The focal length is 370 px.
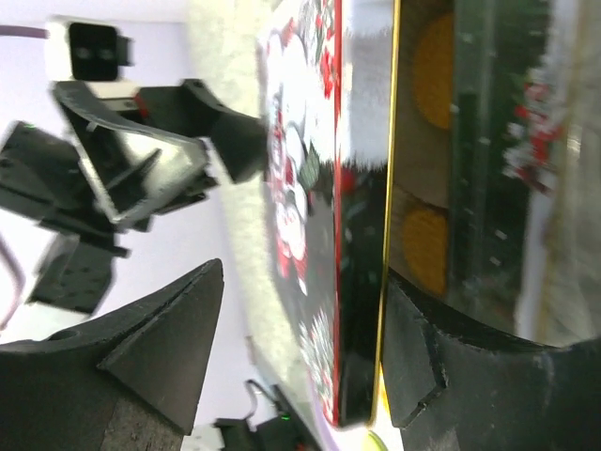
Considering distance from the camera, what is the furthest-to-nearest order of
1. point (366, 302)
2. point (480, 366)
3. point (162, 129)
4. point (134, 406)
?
point (162, 129), point (366, 302), point (134, 406), point (480, 366)

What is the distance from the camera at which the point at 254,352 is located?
34.50 inches

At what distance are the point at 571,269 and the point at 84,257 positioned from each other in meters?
0.36

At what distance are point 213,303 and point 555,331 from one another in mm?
141

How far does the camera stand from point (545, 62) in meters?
0.13

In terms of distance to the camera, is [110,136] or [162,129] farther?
[162,129]

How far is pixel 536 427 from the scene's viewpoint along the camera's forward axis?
0.152ft

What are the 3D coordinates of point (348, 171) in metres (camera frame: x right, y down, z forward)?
(0.012, -0.016, 0.111)

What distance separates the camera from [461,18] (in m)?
0.16

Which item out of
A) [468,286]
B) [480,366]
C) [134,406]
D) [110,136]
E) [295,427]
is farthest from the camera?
[295,427]

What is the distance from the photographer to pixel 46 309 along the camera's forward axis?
1.090 feet

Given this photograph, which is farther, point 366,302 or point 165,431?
point 366,302

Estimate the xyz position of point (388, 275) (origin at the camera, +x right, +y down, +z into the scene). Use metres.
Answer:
(0.027, 0.018, 0.125)

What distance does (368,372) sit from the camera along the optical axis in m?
0.13

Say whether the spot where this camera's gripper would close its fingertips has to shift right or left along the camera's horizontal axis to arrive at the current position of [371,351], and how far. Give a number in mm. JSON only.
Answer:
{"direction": "right", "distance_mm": 27}

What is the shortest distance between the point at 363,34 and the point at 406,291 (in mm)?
73

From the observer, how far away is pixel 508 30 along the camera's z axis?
0.14 metres

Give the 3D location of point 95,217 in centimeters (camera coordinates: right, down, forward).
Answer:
(-19.2, -0.5, 33.2)

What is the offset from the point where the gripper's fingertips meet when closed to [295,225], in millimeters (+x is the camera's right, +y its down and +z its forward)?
(0, -17, 25)

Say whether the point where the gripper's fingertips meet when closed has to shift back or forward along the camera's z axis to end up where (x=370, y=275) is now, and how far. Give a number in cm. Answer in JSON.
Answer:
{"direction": "back", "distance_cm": 2.8}

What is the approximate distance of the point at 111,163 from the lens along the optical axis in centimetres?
24.1

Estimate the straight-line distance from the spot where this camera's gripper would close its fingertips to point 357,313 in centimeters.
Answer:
3.6

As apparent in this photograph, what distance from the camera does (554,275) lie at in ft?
0.48

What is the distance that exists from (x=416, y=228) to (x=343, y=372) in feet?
0.37

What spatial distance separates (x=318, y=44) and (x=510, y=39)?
0.08m

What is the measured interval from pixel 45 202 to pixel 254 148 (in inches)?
7.19
